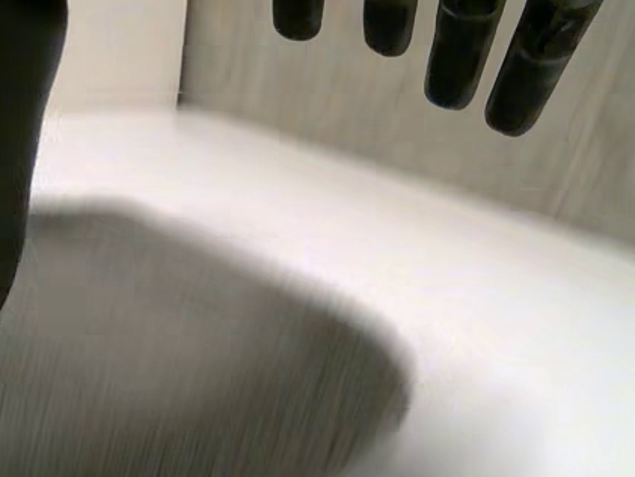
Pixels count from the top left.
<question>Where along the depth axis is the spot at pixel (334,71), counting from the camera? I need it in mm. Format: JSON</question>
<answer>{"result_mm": 765}</answer>
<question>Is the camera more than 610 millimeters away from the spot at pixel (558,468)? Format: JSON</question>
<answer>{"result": false}</answer>
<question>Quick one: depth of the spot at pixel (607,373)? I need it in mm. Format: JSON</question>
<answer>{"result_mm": 379}</answer>
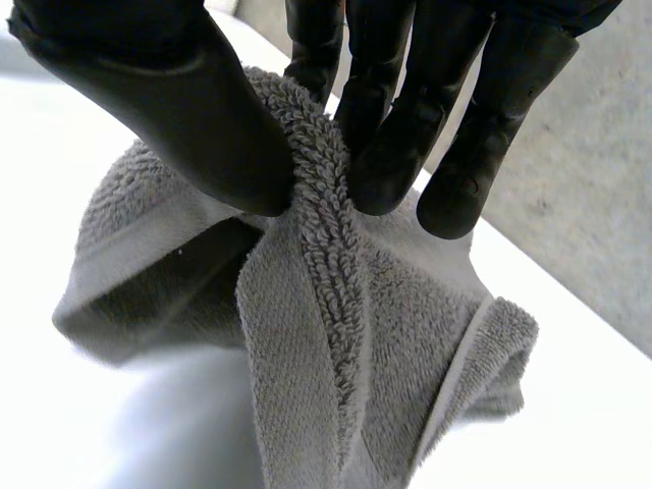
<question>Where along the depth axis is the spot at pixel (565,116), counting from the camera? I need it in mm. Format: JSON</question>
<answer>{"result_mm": 579}</answer>
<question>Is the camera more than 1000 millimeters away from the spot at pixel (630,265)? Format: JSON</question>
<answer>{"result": false}</answer>
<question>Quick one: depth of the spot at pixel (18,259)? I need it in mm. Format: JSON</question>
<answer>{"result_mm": 268}</answer>
